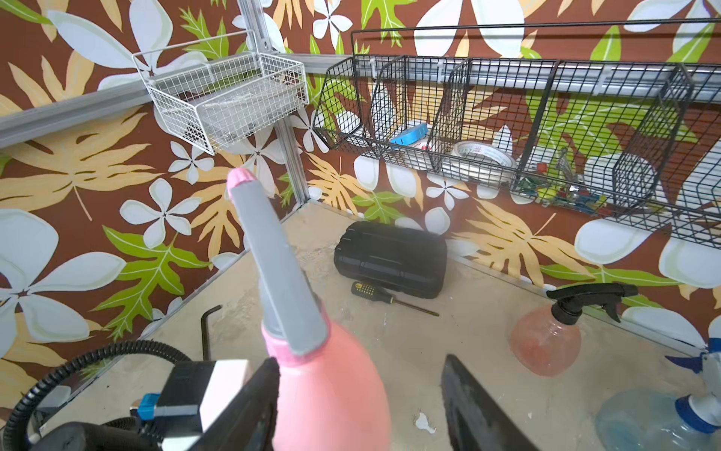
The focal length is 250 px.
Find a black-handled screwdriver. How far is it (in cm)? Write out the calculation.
Pixel: (366, 290)
Endpoints: (351, 285), (439, 316)
Size in pixels = sqrt((439 - 351)^2 + (316 - 285)^2) = 93 px
True size: about 19.3 cm
Depth = focal length * true size / size in pixels = 250 * 19.3 / 93 = 51.9 cm
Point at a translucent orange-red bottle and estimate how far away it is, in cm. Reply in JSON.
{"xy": [544, 339], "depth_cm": 39.1}
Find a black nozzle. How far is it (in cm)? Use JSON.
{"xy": [604, 295], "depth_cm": 32.7}
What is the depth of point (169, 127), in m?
0.499
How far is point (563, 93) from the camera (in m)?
0.362
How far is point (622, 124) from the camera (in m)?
0.349
